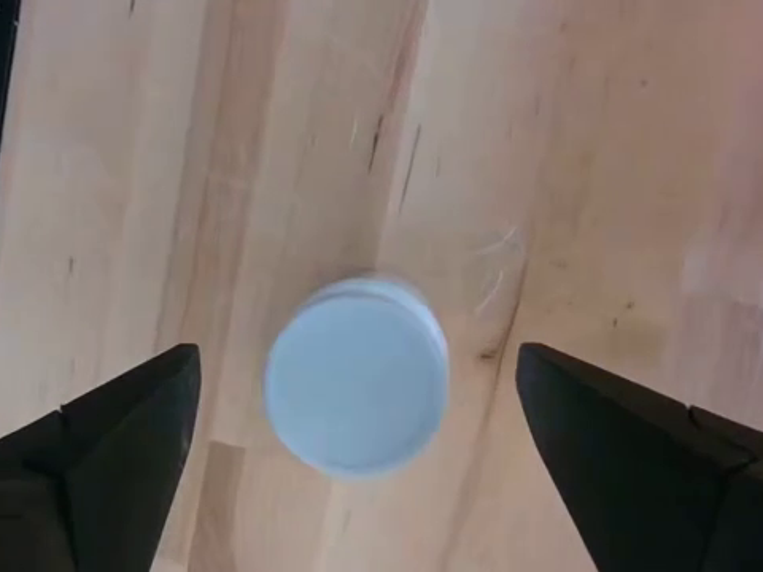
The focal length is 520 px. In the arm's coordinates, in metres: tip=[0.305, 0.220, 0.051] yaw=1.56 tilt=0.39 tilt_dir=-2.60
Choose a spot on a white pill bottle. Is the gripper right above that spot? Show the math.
White pill bottle: at (356, 375)
Going straight down, the gripper lands at: (374, 372)
Gap right in the image ≈ -0.002 m
Gap up in the image ≈ 0.002 m
Image right, in the arm's axes = (cos(yaw), sin(yaw)) = (cos(1.56), sin(1.56)) = (0.011, 1.000)
Image up, in the arm's axes = (-sin(yaw), cos(yaw)) = (-1.000, 0.011)
Move = gap right * image right + gap up * image up = -0.002 * (0.011, 1.000) + 0.002 * (-1.000, 0.011) = (-0.002, -0.002) m
Goal = tip + move = (0.305, 0.220) + (-0.002, -0.002) = (0.303, 0.218) m
Distance to move = sqrt((-0.002)^2 + (-0.002)^2) = 0.003 m
Lined up (within 0.02 m)? 0.003 < 0.02, so yes
